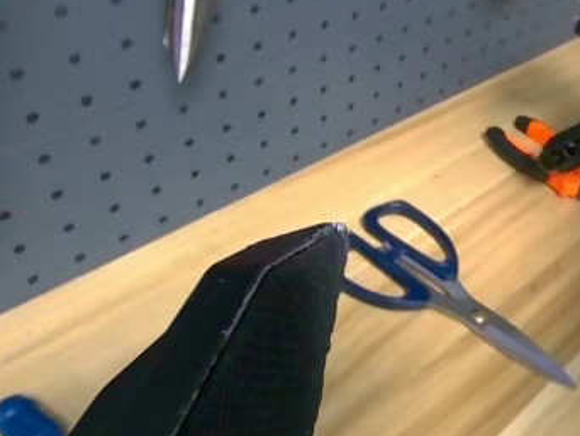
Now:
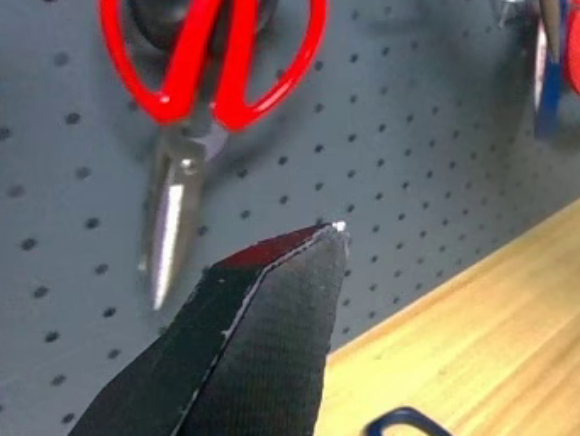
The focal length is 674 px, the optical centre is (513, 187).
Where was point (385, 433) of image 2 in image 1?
[381, 220]
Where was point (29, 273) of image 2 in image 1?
[64, 40]
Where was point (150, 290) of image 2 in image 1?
[173, 65]
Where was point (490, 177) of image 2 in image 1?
[494, 1]
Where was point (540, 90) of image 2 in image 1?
out of view
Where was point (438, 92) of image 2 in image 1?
out of view
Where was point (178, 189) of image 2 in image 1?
out of view
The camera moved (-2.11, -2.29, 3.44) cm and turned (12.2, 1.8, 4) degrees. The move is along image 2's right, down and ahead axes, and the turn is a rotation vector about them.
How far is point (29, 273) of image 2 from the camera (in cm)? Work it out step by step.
Match in image 1: (64, 40)
Lens distortion: too large to triangulate
Estimated depth ~ 26.9 cm
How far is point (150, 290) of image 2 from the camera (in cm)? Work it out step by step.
Match in image 1: (173, 65)
Lens distortion: small
Corrected for the turn = (173, 65) rotated by (-12.2, -1.8, -4) degrees = (147, 234)
Parallax in y = 234 - 290 = -56 px
Pixels from centre = 234 - 187 = 47 px
Depth = (focal length * move down - pixels from centre * move ahead) / parallax = (674 * (-2.29) - 47 * 3.44) / (-56) = (-1543.46 - 161.68) / (-56) = -1705.14 / (-56) = 30.4 cm
